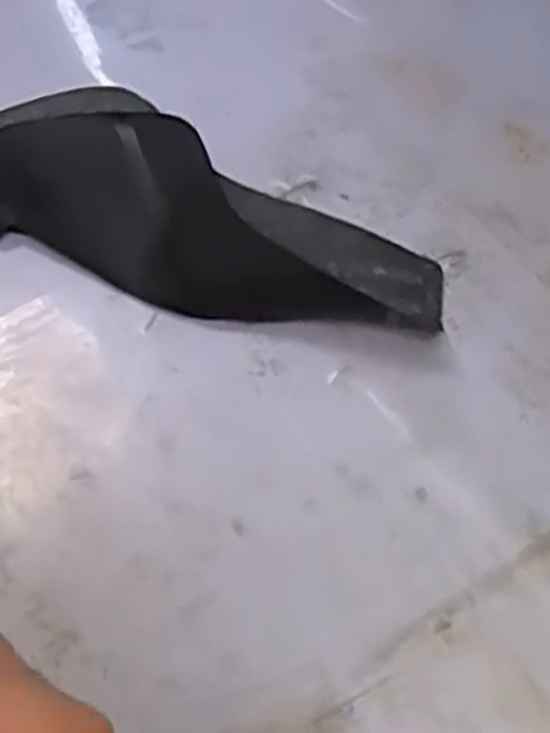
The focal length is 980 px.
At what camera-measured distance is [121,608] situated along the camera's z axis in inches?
15.05

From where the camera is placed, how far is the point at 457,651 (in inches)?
14.90

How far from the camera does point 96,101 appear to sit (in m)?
0.495

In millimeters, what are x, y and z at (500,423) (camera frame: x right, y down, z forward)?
(91, 22, 416)

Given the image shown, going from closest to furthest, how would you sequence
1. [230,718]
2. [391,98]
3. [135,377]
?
[230,718] → [135,377] → [391,98]

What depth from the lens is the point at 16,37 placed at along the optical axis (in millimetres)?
541

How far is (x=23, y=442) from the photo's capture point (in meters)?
0.418

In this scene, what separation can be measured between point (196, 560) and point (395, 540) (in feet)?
0.253

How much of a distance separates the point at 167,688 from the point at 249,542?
61 millimetres

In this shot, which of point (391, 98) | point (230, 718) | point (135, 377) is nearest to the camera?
point (230, 718)

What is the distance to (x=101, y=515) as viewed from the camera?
39.7 cm

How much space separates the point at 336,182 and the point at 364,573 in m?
0.183

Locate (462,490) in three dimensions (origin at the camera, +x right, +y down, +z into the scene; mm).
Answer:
(73, 47, 405)

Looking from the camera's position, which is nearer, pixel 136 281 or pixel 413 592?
pixel 413 592

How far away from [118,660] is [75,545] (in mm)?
46

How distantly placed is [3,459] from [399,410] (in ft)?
0.547

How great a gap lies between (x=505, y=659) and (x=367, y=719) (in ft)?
0.178

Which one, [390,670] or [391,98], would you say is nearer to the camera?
[390,670]

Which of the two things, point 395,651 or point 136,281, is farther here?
point 136,281

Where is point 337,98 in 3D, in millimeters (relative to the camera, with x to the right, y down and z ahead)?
(32, -135, 485)

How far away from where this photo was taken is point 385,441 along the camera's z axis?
0.412 metres

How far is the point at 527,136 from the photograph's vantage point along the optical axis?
476 mm

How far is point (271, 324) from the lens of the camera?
0.436 metres
